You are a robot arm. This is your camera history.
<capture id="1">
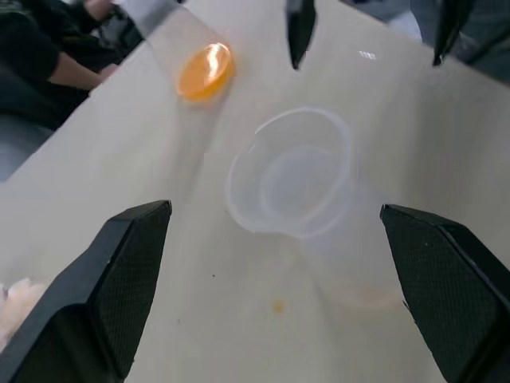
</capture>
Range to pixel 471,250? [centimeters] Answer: Roughly 6.6 centimeters
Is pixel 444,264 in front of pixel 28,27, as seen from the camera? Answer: Yes
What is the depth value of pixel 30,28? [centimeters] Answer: Roughly 85.9 centimeters
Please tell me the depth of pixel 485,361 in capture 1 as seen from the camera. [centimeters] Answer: Roughly 6.0 centimeters
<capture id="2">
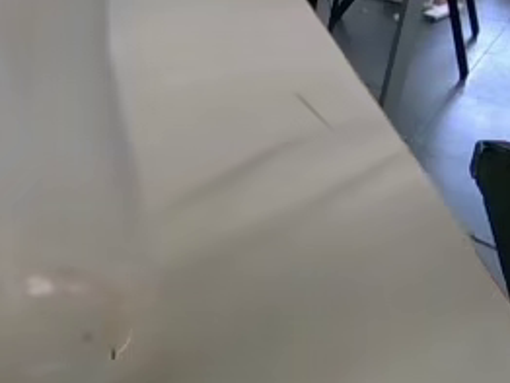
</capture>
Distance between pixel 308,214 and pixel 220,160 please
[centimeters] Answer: Roughly 5.2 centimeters
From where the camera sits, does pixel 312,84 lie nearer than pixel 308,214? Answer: No
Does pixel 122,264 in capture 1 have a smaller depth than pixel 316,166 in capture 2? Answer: Yes
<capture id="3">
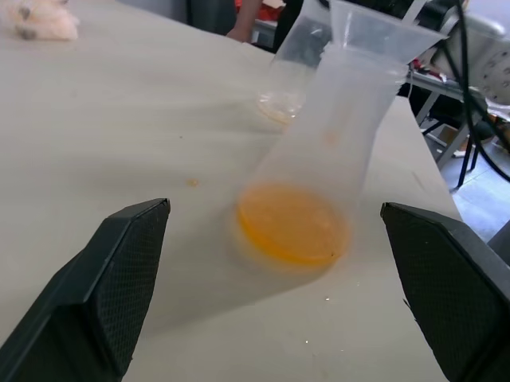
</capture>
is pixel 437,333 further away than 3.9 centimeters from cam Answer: Yes
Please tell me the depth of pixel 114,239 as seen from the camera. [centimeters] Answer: Roughly 6.8 centimeters
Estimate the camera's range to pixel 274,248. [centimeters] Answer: Roughly 21.1 centimeters
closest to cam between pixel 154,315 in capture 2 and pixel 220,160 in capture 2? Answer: Pixel 154,315 in capture 2
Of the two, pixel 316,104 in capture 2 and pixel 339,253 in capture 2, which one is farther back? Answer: Pixel 316,104 in capture 2
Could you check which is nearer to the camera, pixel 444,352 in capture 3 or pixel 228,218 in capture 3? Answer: Pixel 444,352 in capture 3
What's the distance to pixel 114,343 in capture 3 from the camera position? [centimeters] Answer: Roughly 6.3 centimeters
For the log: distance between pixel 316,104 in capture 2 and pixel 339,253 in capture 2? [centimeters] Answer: Roughly 14.0 centimeters
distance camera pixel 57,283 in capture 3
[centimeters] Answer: Roughly 5.9 centimeters
